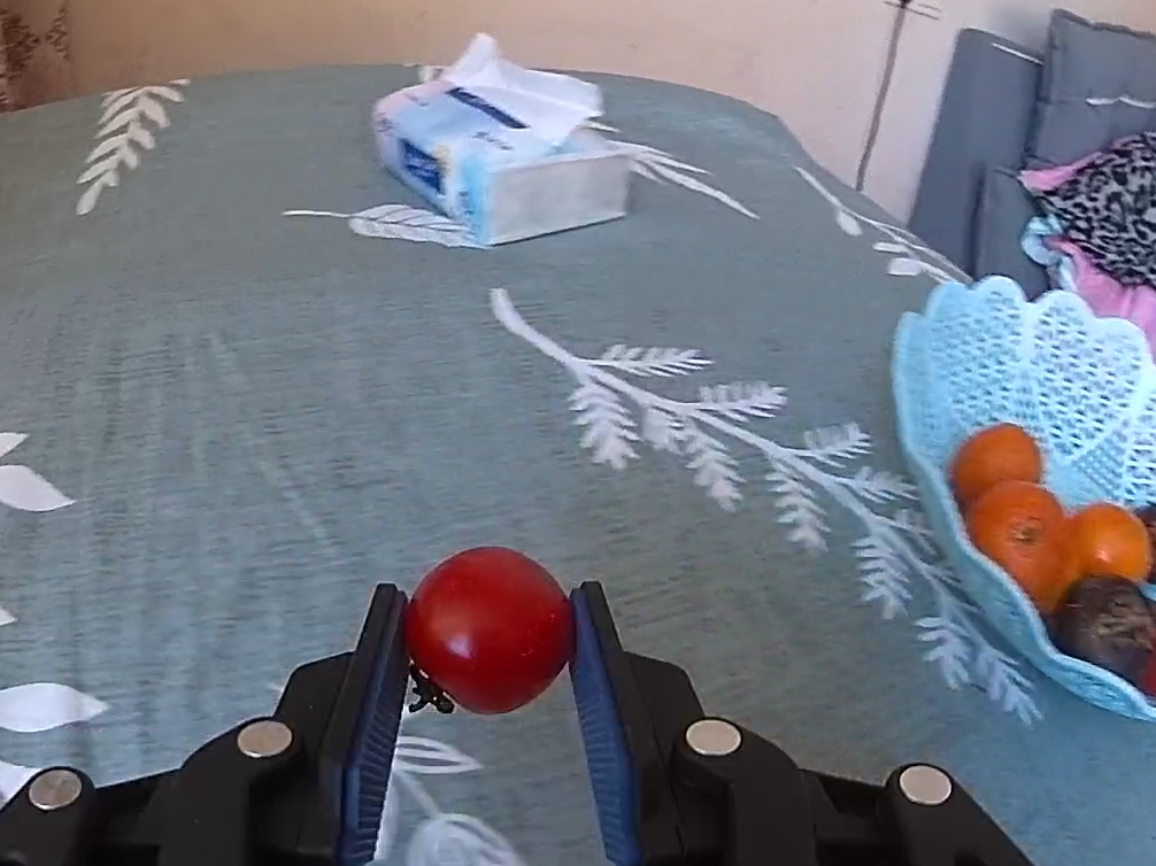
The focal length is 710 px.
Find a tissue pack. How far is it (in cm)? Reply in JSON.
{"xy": [479, 165], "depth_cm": 31.5}
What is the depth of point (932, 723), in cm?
16.7
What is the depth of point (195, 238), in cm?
32.9
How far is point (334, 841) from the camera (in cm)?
6.4
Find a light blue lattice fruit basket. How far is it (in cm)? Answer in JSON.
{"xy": [984, 326], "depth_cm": 25.6}
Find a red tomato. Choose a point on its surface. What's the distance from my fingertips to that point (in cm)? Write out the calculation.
Where the fingertips would meet: pixel (486, 609), depth ≈ 13.1 cm
Red tomato: pixel (485, 621), depth ≈ 10.7 cm
Forward = object depth - fingertip depth = 10.7 - 13.1 = -2.4 cm
Right of the fingertips ≈ 0.0 cm
Down from the fingertips ≈ -0.4 cm
Straight-line distance = √(forward² + right² + down²) = √((-2.4)² + 0.0² + (-0.4)²) = 2.4 cm
